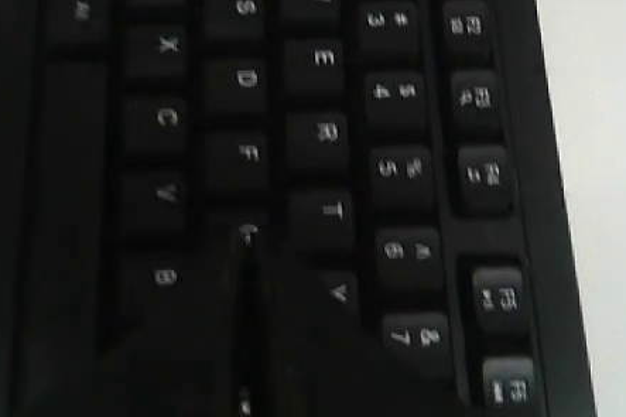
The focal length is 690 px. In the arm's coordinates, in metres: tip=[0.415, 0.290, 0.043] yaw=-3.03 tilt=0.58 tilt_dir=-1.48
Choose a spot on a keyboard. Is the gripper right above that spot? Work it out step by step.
Keyboard: at (242, 9)
Where the gripper would land: (239, 303)
Error right in the picture ≈ 0.000 m
Error up in the picture ≈ 0.069 m
Picture right, in the arm's axes = (cos(yaw), sin(yaw)) = (cos(-3.03), sin(-3.03)) = (-0.994, -0.111)
Picture up, in the arm's axes = (-sin(yaw), cos(yaw)) = (0.111, -0.994)
Move = error right × picture right + error up × picture up = 0.000 × (-0.994, -0.111) + 0.069 × (0.111, -0.994) = (0.008, -0.069) m
Target = tip + move = (0.415, 0.290) + (0.008, -0.069) = (0.423, 0.221) m
Distance to move = √(0.008² + (-0.069)²) = 0.069 m
Lined up (within 0.02 m)? 0.069 ≥ 0.02, so no
